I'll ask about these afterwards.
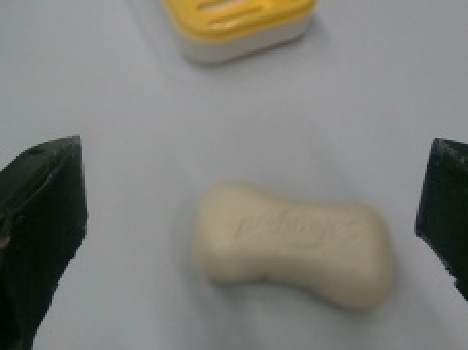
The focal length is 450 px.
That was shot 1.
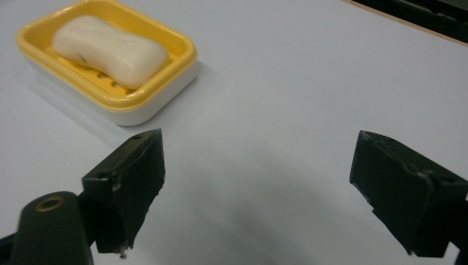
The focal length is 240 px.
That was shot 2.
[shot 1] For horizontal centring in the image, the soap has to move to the left.
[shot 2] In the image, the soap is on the left.
